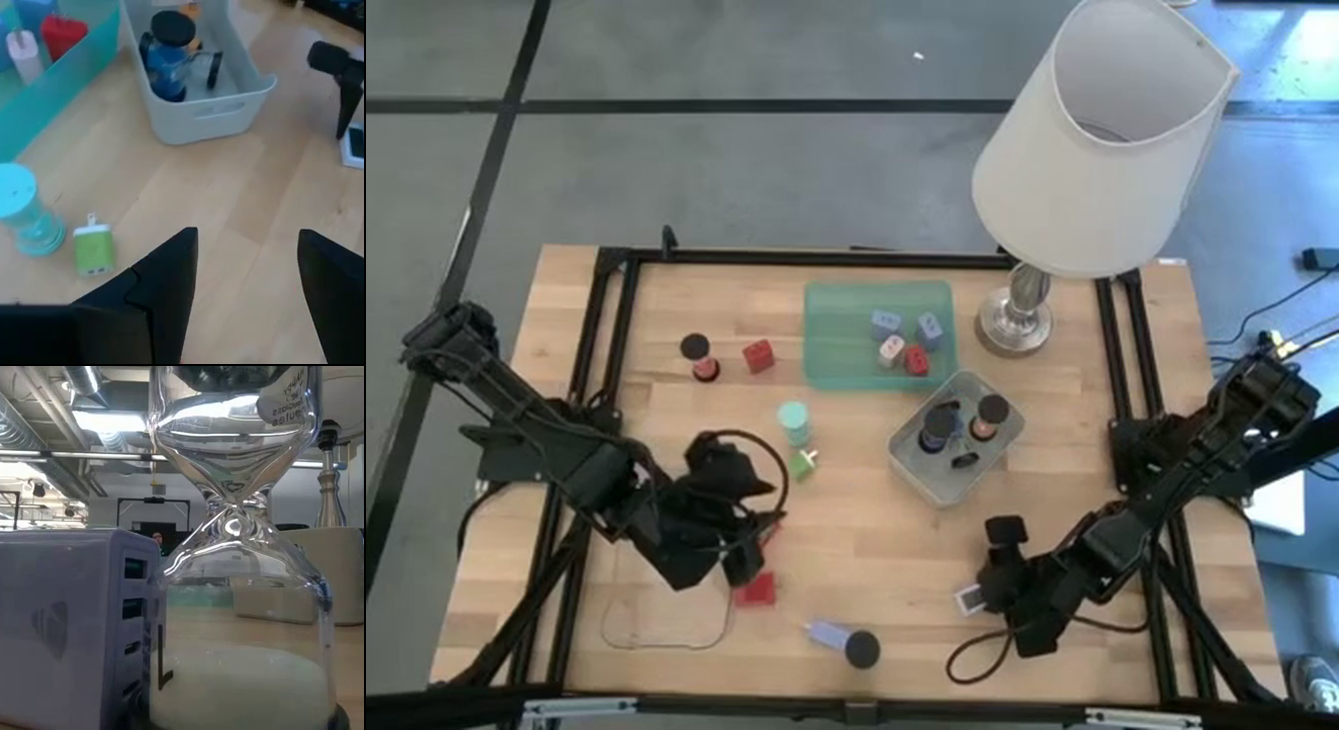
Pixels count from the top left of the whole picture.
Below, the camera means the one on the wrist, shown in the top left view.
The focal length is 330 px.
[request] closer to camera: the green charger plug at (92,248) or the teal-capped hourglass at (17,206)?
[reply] the teal-capped hourglass
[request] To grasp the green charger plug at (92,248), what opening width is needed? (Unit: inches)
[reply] approximately 1.3 in
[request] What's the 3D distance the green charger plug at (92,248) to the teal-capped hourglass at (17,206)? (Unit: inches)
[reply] approximately 3.0 in
